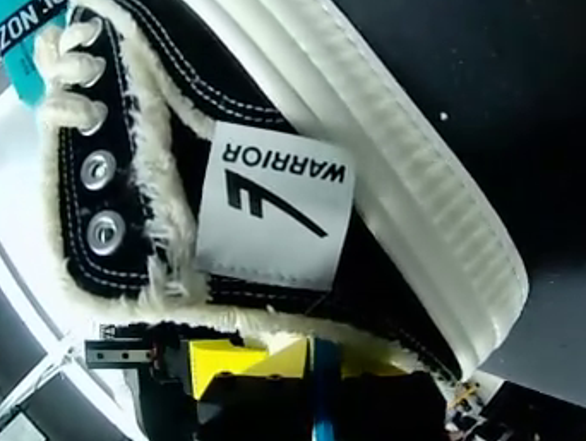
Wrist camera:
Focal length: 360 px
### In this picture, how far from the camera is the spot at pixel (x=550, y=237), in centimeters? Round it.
8 cm

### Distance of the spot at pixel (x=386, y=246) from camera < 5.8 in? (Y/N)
Y

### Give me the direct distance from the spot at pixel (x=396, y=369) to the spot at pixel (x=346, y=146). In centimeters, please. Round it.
6 cm

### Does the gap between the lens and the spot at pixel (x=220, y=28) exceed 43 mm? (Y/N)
Y

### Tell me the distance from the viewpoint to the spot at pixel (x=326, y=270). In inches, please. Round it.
3 in

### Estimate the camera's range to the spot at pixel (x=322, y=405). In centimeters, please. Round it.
9 cm

